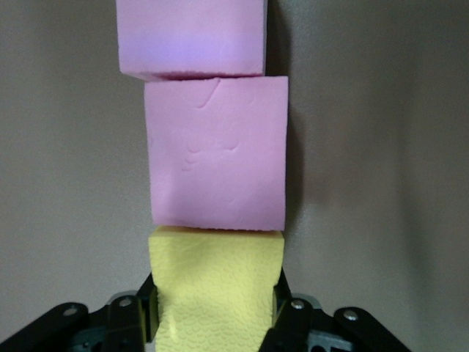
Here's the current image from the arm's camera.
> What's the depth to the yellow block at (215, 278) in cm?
12.6 cm
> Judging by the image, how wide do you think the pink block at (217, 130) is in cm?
5.8 cm
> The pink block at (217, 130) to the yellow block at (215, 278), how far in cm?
6.5 cm
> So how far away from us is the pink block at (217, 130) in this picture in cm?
11.8 cm
